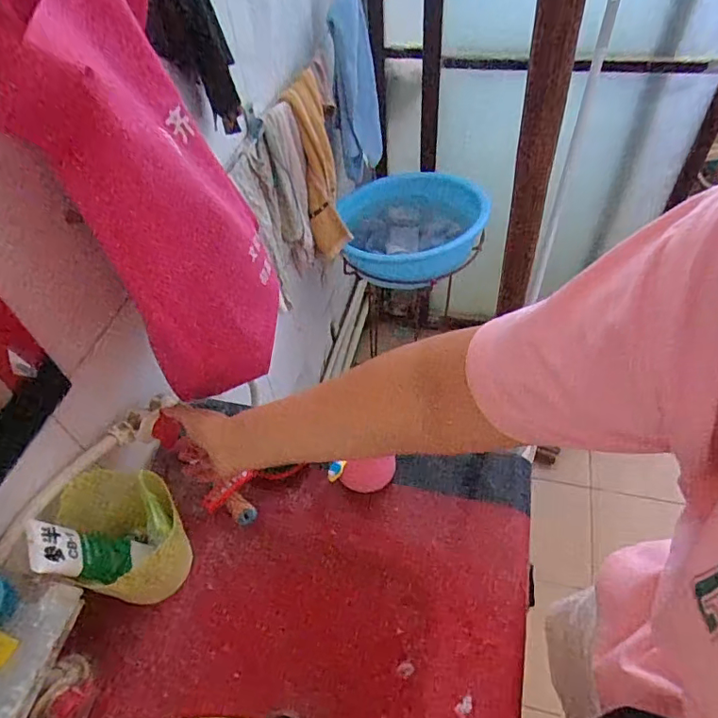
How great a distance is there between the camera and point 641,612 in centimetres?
44.0

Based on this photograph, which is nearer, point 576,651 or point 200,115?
point 576,651

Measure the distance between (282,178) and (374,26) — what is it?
21.48 inches

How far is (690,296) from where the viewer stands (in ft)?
0.705

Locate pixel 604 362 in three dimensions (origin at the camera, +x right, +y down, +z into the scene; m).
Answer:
(0.118, 0.002, 0.255)

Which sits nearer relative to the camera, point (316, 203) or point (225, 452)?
point (225, 452)

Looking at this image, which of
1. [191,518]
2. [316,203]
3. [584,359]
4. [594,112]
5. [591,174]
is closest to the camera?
[584,359]

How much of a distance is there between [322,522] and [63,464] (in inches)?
12.15

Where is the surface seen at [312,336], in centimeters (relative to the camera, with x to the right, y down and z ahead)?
(-13.2, -6.3, 150.9)

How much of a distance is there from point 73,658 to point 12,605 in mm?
172

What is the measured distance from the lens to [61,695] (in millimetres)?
498

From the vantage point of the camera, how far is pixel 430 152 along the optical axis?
125.9 cm

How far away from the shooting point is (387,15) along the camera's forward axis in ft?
4.650

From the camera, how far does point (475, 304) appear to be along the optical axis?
1764 millimetres

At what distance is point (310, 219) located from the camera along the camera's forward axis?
3.471ft

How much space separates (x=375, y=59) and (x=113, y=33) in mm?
904

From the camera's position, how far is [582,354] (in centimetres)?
26.3

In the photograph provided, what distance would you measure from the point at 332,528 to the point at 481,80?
3.439 feet

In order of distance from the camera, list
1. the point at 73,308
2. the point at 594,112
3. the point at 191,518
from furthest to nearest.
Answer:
the point at 594,112, the point at 191,518, the point at 73,308

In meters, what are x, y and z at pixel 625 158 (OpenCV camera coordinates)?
(0.679, -0.509, 1.381)

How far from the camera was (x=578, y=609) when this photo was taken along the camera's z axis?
66.7 centimetres

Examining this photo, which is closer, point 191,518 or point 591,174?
point 191,518

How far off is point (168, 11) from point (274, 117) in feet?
0.946
